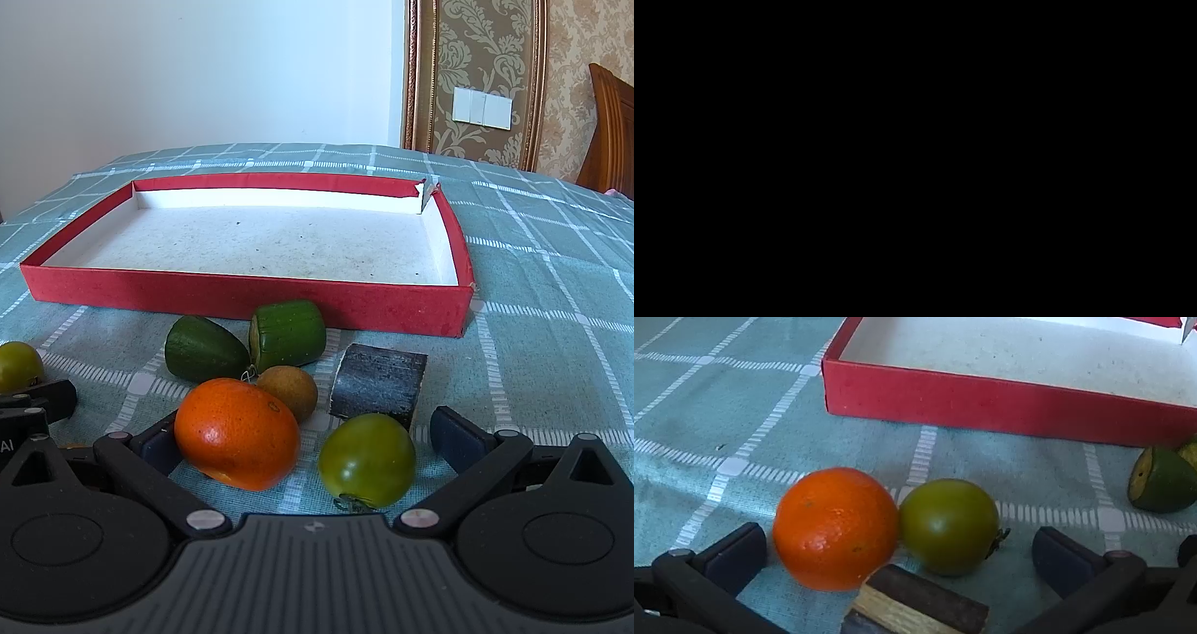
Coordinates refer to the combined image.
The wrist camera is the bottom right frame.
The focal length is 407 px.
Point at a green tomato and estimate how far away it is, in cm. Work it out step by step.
Pixel: (948, 525)
Edge pixels: (914, 488), (984, 559)
Apparent span = sqrt((984 - 914)^2 + (559 - 488)^2) = 100 px
True span: about 3.5 cm
Depth = focal length * true span / apparent span = 407 * 3.5 / 100 = 14.2 cm
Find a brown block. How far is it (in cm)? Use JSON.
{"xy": [923, 607], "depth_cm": 10.1}
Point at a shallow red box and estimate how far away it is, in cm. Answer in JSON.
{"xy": [1020, 405], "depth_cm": 19.7}
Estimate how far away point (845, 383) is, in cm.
20.6
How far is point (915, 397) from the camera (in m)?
0.20
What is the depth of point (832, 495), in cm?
12.8
